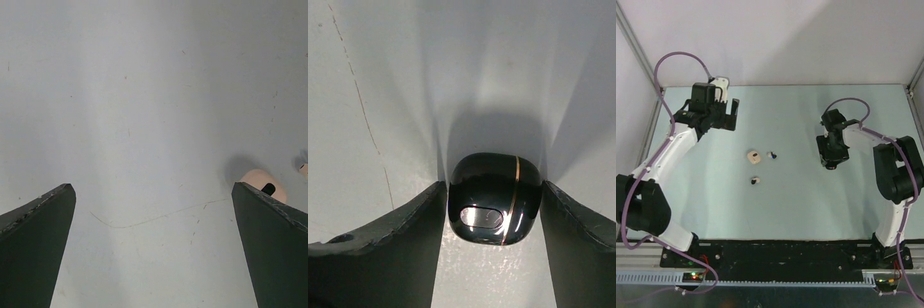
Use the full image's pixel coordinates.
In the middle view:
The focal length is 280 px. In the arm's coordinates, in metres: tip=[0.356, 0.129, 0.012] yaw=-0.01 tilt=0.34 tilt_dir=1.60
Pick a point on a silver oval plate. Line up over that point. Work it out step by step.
Silver oval plate: at (481, 217)
Where the gripper would land: (492, 186)
Gap right in the picture: about -0.005 m
Gap up in the picture: about 0.000 m
Picture right, in the arm's axes = (cos(yaw), sin(yaw)) = (cos(-0.01), sin(-0.01)) = (1.000, -0.010)
Picture up, in the arm's axes = (-sin(yaw), cos(yaw)) = (0.010, 1.000)
Move = gap right * picture right + gap up * picture up = -0.005 * (1.000, -0.010) + 0.000 * (0.010, 1.000) = (-0.005, 0.000) m
Goal = tip + move = (0.356, 0.129) + (-0.005, 0.000) = (0.351, 0.129) m
Length of the move = sqrt((-0.005)^2 + 0.000^2) = 0.005 m
Lined up before moving (within 0.02 m)? 0.005 < 0.02, so yes
